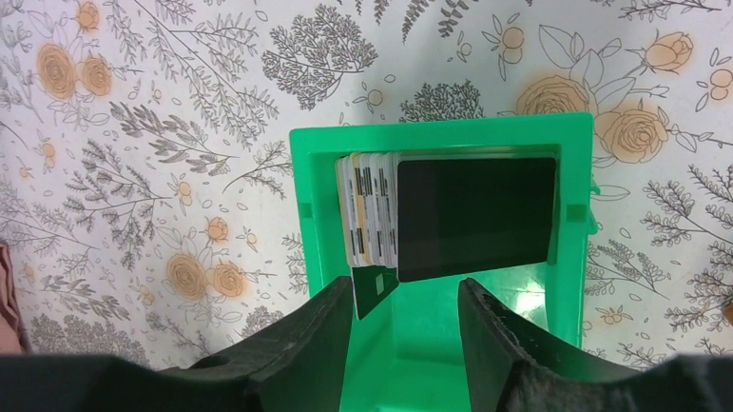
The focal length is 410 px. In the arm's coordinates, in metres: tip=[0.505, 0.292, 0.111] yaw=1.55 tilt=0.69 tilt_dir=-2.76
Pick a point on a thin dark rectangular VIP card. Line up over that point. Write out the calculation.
Thin dark rectangular VIP card: pixel (474, 202)
Where the gripper would land: (459, 222)
Error right in the image ≈ 0.021 m
Error up in the image ≈ 0.027 m
Image right, in the arm's axes = (cos(yaw), sin(yaw)) = (cos(1.55), sin(1.55)) = (0.021, 1.000)
Image up, in the arm's axes = (-sin(yaw), cos(yaw)) = (-1.000, 0.021)
Move = error right × image right + error up × image up = 0.021 × (0.021, 1.000) + 0.027 × (-1.000, 0.021) = (-0.027, 0.022) m
New position = tip + move = (0.505, 0.292) + (-0.027, 0.022) = (0.478, 0.314) m
Distance to move = √((-0.027)² + 0.022²) = 0.035 m
Lined up already (within 0.02 m)? 0.035 ≥ 0.02, so no
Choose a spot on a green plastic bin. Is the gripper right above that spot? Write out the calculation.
Green plastic bin: pixel (404, 375)
Where the gripper would land: (459, 222)
Error right in the image ≈ -0.030 m
Error up in the image ≈ -0.100 m
Image right, in the arm's axes = (cos(yaw), sin(yaw)) = (cos(1.55), sin(1.55)) = (0.021, 1.000)
Image up, in the arm's axes = (-sin(yaw), cos(yaw)) = (-1.000, 0.021)
Move = error right × image right + error up × image up = -0.030 × (0.021, 1.000) + (-0.100) × (-1.000, 0.021) = (0.099, -0.032) m
New position = tip + move = (0.505, 0.292) + (0.099, -0.032) = (0.604, 0.260) m
Distance to move = √(0.099² + (-0.032)²) = 0.104 m
Lined up (within 0.02 m)? 0.104 ≥ 0.02, so no
